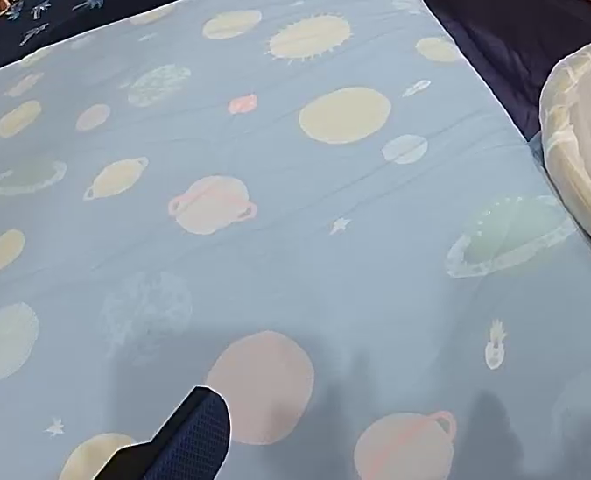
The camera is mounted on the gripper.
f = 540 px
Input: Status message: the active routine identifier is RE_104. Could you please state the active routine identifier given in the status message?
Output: The active routine identifier is RE_104.
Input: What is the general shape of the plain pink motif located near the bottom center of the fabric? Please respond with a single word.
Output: Round
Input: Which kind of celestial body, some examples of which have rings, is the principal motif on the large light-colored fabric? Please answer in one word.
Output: Planets
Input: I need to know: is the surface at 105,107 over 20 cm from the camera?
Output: Yes
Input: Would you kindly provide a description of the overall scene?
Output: A light blue cloth printed with pastel celestial designs covers most of the view. A dark object with a textured surface extends in from the bottom edge, and a pale, rounded item is partly visible at the right. Dark fabric can be seen in the upper corners, and soft shadows fall across the lower part of the cloth.
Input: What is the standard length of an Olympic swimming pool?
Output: 50 metres
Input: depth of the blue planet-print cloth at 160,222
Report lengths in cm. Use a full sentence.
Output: The scene depth at the blue planet-print cloth at 160,222 is 28.8 cm.
